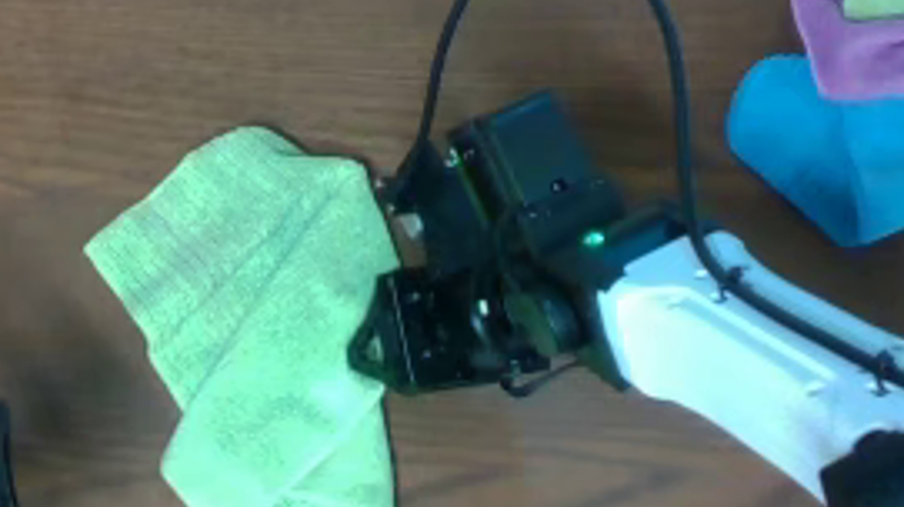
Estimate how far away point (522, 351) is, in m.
0.780
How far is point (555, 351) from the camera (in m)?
0.684
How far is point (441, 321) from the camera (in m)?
0.805
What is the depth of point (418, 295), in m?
0.807
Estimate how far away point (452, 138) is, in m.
0.749
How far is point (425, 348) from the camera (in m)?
0.801
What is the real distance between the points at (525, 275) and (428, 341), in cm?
7.5
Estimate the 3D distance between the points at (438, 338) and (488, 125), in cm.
13.6
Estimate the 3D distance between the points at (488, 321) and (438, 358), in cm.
4.1
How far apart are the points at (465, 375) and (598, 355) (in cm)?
15.1
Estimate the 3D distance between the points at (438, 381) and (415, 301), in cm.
4.4
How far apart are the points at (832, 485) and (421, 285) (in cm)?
35.9
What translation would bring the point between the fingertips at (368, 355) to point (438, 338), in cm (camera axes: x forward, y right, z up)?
-9.6, 3.5, 1.3
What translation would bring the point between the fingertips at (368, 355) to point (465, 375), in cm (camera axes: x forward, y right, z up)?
-9.1, 5.0, -0.7
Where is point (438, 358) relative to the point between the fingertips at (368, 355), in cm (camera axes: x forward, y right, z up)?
-9.9, 3.5, 0.3
